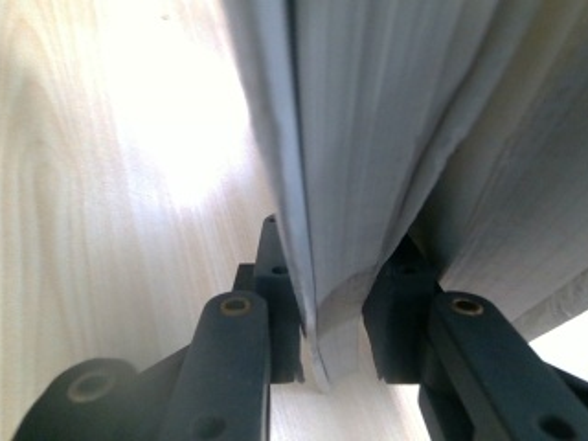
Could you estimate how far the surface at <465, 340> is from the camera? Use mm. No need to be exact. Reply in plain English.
That's 62mm.

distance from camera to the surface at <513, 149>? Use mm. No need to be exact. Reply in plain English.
About 64mm from the camera.

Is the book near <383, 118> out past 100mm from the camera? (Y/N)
N.

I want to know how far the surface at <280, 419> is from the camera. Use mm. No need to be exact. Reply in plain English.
179mm, roughly.

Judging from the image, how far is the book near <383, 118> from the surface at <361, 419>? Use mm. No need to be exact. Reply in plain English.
Around 178mm.

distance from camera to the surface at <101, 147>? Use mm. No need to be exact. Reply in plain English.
Around 202mm.

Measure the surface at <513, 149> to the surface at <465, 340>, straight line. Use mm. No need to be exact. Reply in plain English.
I'd say 31mm.

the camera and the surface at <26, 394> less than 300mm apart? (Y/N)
Y.

